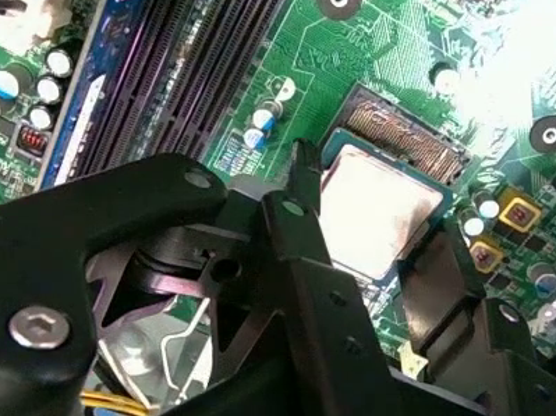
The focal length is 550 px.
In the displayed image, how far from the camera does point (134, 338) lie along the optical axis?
0.223 meters

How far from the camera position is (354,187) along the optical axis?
0.148 metres

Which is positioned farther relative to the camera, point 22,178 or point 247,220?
point 22,178

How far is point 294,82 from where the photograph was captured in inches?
6.40

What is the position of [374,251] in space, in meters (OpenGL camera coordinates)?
(0.028, -0.012, -0.156)

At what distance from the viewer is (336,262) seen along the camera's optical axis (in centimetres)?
15.8

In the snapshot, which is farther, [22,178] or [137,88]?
[22,178]

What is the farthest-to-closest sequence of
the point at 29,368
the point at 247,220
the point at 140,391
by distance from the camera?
the point at 140,391 > the point at 247,220 > the point at 29,368

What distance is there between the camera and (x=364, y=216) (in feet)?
0.497

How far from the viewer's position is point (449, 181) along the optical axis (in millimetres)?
171

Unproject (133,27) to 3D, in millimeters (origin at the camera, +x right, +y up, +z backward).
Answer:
(-38, 47, -152)

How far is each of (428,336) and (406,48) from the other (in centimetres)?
8.0

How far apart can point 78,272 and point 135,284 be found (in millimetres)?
30

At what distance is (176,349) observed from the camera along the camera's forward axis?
20.1 cm

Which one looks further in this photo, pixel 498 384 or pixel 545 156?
pixel 545 156

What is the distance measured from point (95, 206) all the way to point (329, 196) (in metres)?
0.072

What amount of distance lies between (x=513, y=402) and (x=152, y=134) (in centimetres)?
12.4

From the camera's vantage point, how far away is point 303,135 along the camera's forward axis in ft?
0.556

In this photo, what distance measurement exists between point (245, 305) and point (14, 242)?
4.8 centimetres

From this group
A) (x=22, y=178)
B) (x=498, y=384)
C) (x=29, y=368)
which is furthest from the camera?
(x=22, y=178)

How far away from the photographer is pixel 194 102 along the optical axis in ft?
0.537

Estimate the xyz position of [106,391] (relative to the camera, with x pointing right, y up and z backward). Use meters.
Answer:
(-0.063, -0.068, -0.206)

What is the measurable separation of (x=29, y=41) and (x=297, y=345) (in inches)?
4.25
